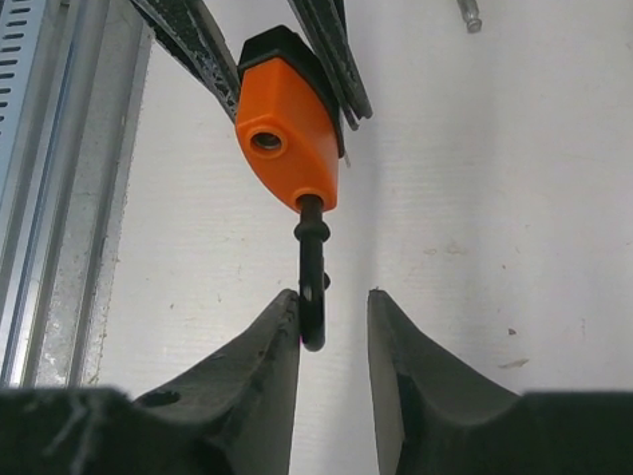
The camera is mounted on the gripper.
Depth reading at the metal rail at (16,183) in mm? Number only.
353
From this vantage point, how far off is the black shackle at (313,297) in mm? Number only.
143
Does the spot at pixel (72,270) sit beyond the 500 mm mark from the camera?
No
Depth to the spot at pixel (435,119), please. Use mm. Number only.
309
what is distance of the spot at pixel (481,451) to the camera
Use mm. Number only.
45
